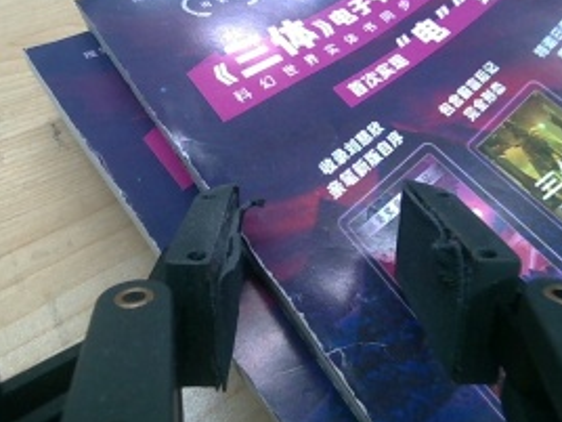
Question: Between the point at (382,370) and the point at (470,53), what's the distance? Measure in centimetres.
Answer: Roughly 12.2 cm

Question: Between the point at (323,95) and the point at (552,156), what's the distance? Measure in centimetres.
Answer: Roughly 6.6 cm

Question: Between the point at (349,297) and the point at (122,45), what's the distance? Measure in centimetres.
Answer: Roughly 11.0 cm

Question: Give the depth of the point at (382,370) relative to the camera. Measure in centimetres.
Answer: Roughly 8.7 cm

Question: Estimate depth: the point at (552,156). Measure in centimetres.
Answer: Roughly 12.6 cm

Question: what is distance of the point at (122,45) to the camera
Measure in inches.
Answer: Roughly 5.7 in

